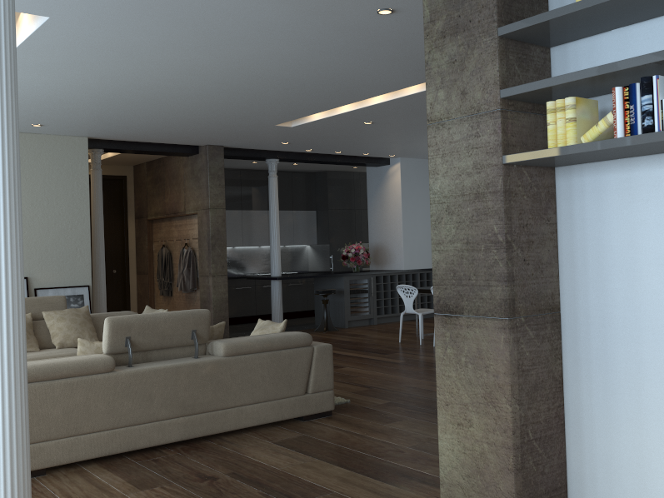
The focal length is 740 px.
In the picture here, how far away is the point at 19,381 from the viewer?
2.83 m

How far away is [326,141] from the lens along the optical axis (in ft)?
36.8

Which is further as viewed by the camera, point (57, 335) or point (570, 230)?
point (57, 335)

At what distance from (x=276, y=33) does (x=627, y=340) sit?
11.3ft

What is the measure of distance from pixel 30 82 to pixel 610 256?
5550 millimetres

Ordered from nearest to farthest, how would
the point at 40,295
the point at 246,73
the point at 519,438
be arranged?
the point at 519,438, the point at 246,73, the point at 40,295

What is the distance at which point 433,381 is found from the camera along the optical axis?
7.39 meters

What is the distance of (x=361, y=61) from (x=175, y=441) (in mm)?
3488

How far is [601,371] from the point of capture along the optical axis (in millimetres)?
3552

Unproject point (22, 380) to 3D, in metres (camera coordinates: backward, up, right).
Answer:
(-2.85, -0.50, -1.17)

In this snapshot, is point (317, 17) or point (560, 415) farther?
point (317, 17)

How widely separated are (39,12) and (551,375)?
3.96 metres

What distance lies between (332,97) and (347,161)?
5.13m

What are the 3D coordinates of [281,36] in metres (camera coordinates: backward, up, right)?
(-5.61, 1.62, -0.39)

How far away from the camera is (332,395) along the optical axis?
6.05 meters

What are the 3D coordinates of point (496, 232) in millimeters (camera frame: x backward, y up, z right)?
(-3541, 78, 793)

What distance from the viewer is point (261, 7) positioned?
493 centimetres

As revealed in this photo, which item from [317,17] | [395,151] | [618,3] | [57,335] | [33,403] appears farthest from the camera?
[395,151]

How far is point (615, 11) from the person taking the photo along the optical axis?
10.4 ft

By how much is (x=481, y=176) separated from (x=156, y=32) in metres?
3.01

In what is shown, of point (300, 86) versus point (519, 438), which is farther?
point (300, 86)

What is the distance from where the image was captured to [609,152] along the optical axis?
3.18 m

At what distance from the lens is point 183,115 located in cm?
873
